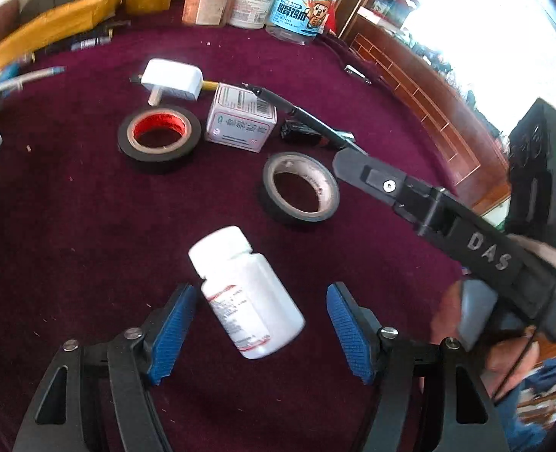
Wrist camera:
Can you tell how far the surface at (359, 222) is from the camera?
Approximately 19.1 centimetres

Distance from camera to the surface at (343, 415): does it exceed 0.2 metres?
No

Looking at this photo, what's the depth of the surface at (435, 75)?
Approximately 64.7 centimetres

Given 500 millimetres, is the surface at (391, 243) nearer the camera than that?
Yes

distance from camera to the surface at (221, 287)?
Approximately 9.9 centimetres

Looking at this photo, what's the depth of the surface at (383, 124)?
Approximately 30.3 centimetres

